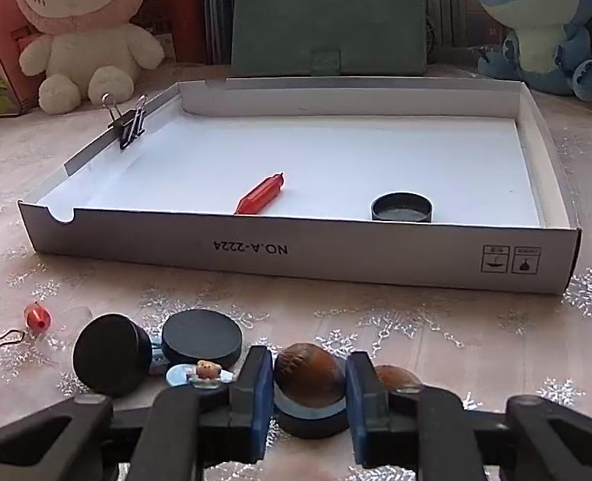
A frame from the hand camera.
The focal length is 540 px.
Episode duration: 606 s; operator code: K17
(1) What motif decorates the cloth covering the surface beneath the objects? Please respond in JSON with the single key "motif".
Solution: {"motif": "snowflakes"}
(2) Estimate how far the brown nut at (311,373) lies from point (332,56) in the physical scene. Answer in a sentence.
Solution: Point (332,56) and the brown nut at (311,373) sit about 0.481 m from each other.
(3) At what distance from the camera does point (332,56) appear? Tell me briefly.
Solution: The depth of point (332,56) is 0.560 m.
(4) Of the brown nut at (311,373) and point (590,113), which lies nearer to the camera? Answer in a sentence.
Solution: Looking at the brown nut at (311,373) and point (590,113), the camera sits closer to the brown nut at (311,373).
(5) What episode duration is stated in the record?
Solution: 606 s
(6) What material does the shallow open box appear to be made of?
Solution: It appears to be made of cardboard.
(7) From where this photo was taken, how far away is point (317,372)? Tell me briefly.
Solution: The depth of point (317,372) is 0.140 m.
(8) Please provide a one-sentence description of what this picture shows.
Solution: A black gripper holds a brown, rounded, nut-like object in front of a shallow open box containing a red item and a black round item, with plush toys in the background.
